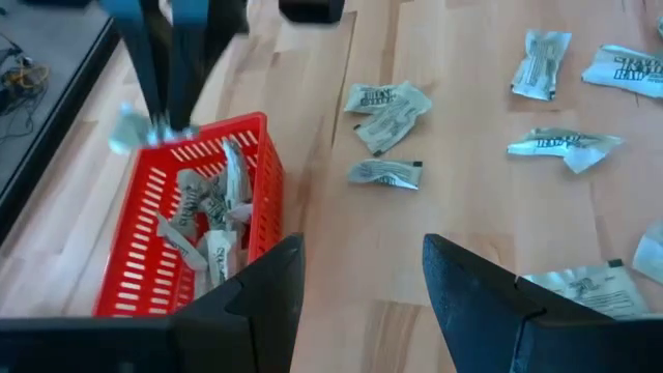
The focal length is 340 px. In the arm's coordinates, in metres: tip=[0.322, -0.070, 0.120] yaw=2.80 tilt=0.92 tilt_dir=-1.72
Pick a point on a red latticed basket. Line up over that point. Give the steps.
Red latticed basket: pixel (148, 281)
Where the gripper would land: (396, 315)
Gap right in the picture ≈ -0.175 m
Gap up in the picture ≈ 0.028 m
Picture right, in the arm's axes = (cos(yaw), sin(yaw)) = (cos(2.80), sin(2.80)) = (-0.942, 0.335)
Picture up, in the arm's axes = (-sin(yaw), cos(yaw)) = (-0.335, -0.942)
Move = gap right × picture right + gap up × picture up = -0.175 × (-0.942, 0.335) + 0.028 × (-0.335, -0.942) = (0.155, -0.085) m
New position = tip + move = (0.322, -0.070) + (0.155, -0.085) = (0.477, -0.155) m
Length of the move = √(0.155² + (-0.085)²) = 0.177 m
Lined up before the move (within 0.02 m)? 0.177 ≥ 0.02, so no
